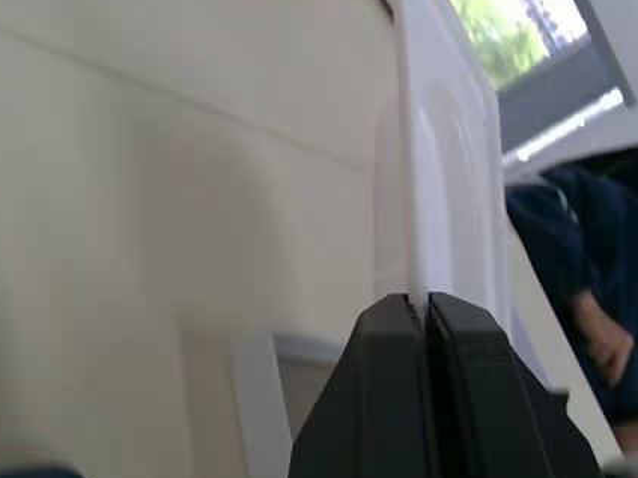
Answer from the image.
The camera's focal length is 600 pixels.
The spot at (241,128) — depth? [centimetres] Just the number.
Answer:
29
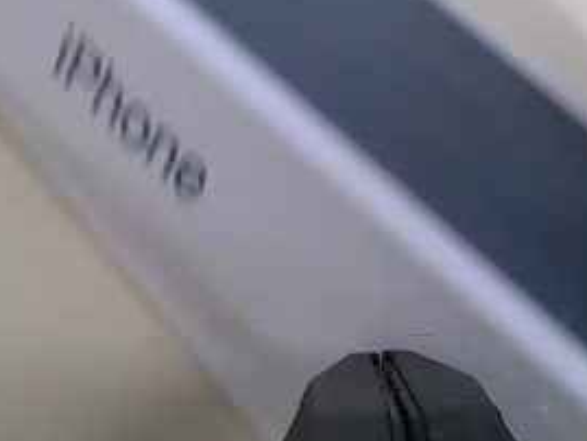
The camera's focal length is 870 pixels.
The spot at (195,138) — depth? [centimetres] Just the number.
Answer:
11
